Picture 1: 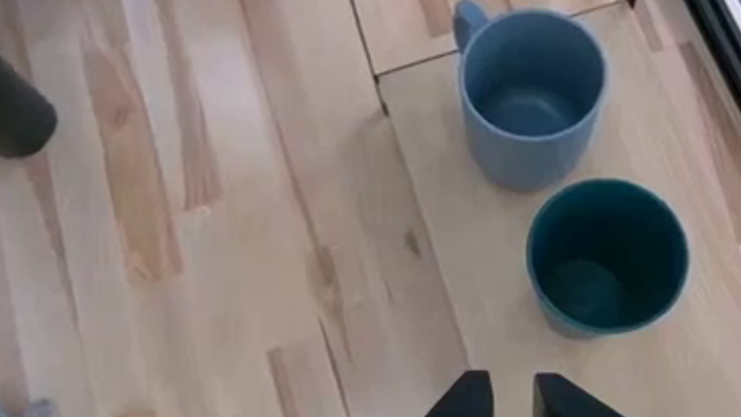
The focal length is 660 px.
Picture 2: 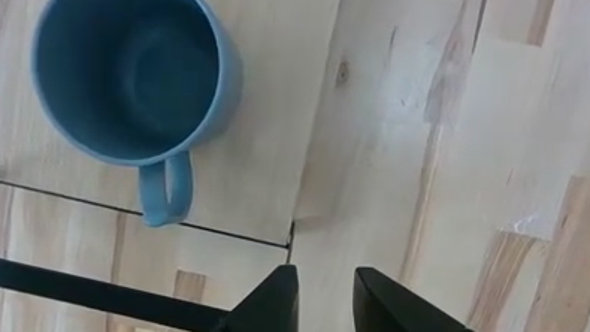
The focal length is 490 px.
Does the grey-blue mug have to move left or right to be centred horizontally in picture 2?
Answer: Right
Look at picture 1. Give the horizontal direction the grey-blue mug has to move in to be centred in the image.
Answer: Left
